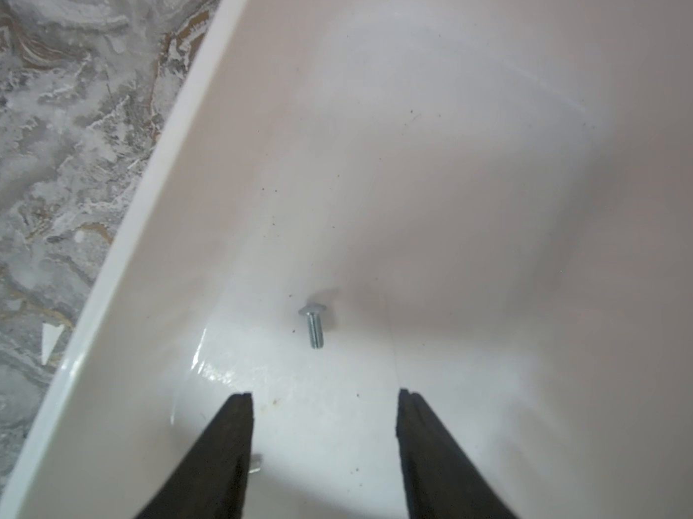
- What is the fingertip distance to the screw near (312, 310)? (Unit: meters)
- 0.055 m
